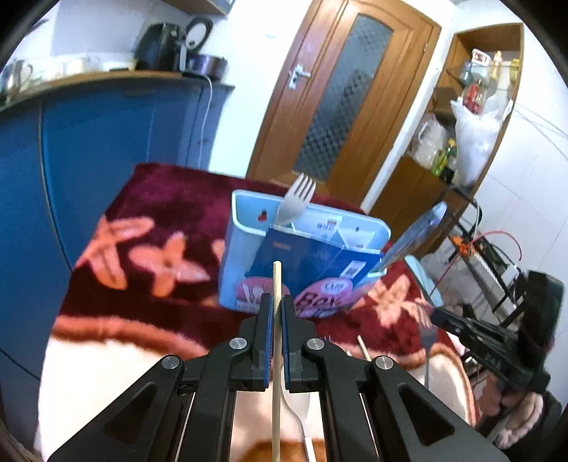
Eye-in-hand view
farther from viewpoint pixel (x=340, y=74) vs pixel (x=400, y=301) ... pixel (x=340, y=74)
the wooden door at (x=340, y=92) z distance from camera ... 110 cm
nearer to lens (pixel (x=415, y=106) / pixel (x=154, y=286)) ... pixel (x=154, y=286)
